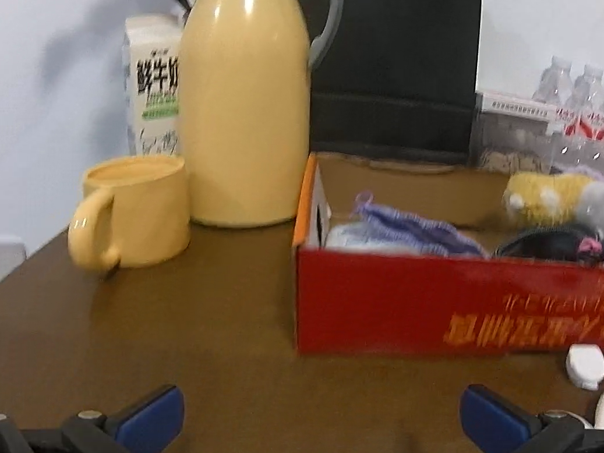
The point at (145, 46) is 19.3 cm above the table.
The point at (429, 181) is 5.0 cm above the table.
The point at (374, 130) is 8.0 cm above the table.
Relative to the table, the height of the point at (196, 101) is 12.8 cm.
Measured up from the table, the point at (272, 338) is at 0.0 cm.
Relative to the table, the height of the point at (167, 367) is 0.0 cm.
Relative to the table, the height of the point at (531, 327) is 2.6 cm.
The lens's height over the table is 16.4 cm.
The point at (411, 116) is 10.3 cm above the table.
